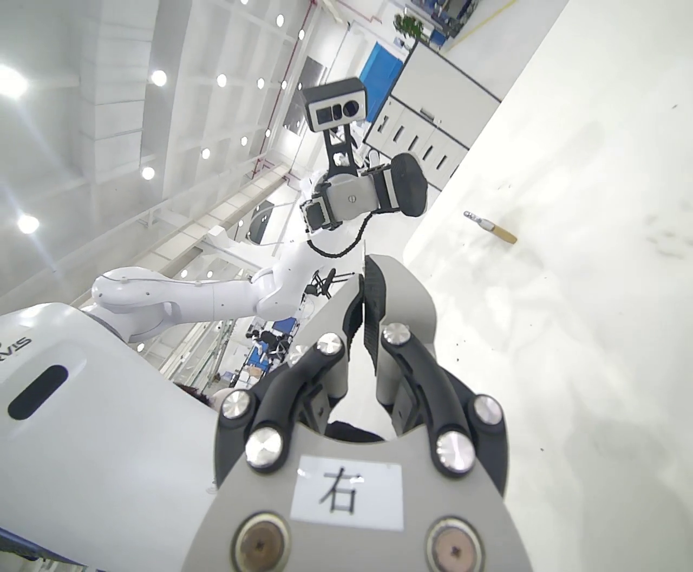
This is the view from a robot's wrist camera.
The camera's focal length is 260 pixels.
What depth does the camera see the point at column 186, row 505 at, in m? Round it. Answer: It's about 0.28 m away.
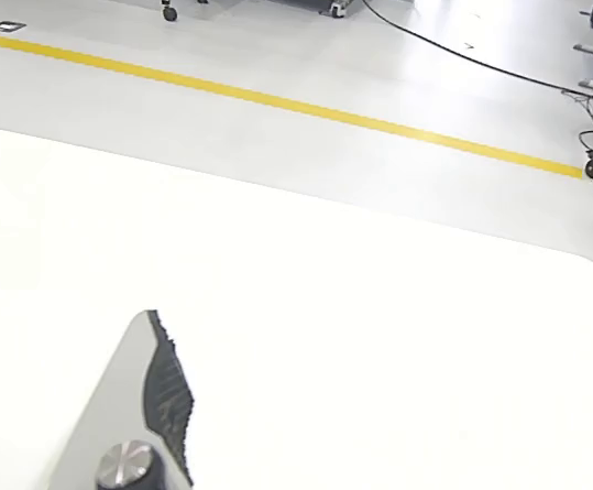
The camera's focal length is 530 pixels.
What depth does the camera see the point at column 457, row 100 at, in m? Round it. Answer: It's about 2.36 m away.
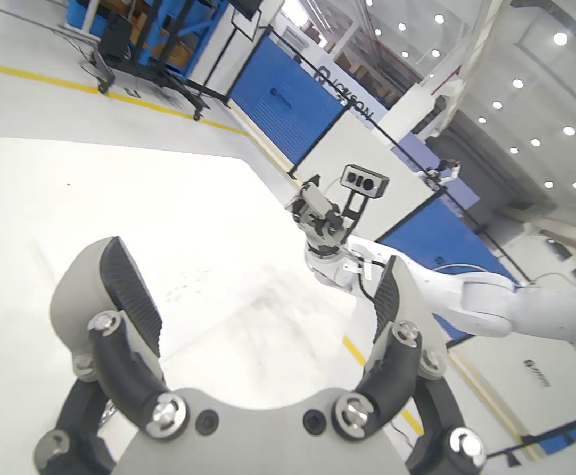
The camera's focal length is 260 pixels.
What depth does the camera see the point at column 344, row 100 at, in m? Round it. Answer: It's about 3.13 m away.
